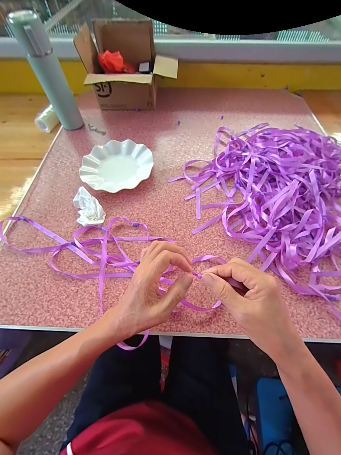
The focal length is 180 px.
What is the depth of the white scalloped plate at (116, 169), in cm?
48.9
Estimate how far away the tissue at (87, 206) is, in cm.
42.3
